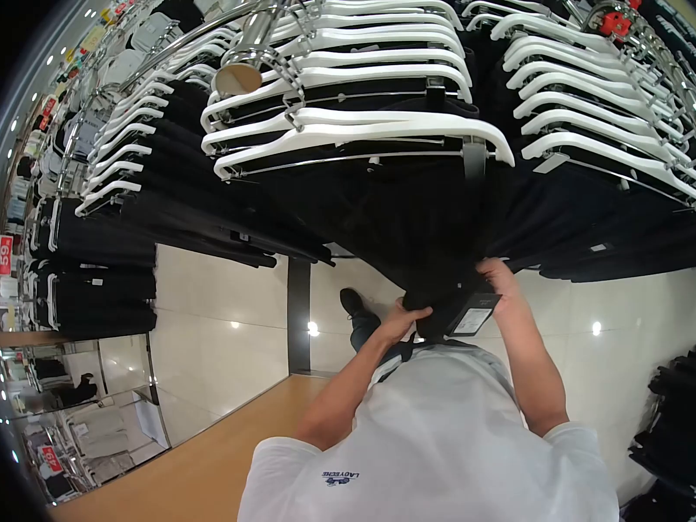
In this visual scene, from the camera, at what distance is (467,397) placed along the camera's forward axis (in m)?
0.313

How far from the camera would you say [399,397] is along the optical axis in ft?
1.234

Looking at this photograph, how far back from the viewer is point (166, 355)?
67.90 inches

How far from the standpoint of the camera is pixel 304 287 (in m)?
1.512

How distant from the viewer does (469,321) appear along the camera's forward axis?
1.184 ft

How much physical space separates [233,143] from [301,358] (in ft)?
4.486

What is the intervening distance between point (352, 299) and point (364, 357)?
913 millimetres

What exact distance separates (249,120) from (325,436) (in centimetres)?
51.4

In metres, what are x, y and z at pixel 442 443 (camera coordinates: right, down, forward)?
(0.096, 0.195, 0.222)

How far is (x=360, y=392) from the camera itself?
0.470m

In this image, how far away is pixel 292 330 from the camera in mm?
1508

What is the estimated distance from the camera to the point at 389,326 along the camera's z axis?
510 mm

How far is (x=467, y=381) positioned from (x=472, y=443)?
16.5 cm

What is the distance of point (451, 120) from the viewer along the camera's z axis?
0.614 feet

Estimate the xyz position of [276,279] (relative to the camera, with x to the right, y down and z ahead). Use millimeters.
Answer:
(-426, 105, 1544)

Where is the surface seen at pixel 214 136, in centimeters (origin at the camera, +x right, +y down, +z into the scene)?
(-17.7, -16.1, 28.8)
